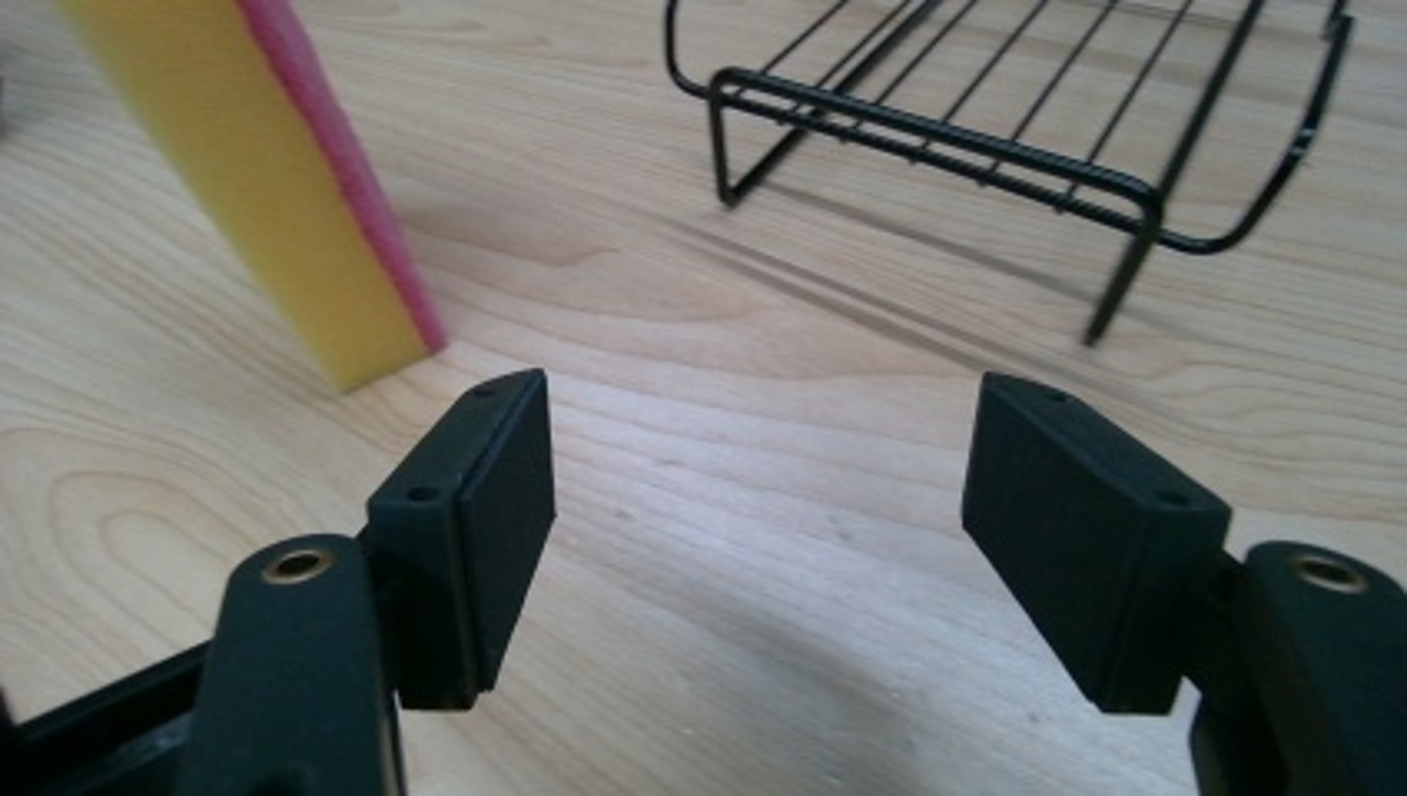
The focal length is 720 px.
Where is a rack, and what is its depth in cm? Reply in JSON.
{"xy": [881, 41], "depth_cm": 26.5}
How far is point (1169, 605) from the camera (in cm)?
7.1
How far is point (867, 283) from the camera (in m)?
0.19
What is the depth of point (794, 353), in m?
0.18
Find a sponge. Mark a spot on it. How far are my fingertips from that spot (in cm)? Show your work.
Where the fingertips would meet: at (759, 439), depth ≈ 11.2 cm
Sponge: at (207, 61), depth ≈ 12.2 cm
Ahead = object depth − fingertip depth = 12.2 − 11.2 = 1.0 cm
Right of the fingertips ≈ -9.3 cm
Down from the fingertips ≈ -6.4 cm
Total distance = √(ahead² + right² + down²) = √(1.0² + (-9.3)² + (-6.4)²) = 11.3 cm
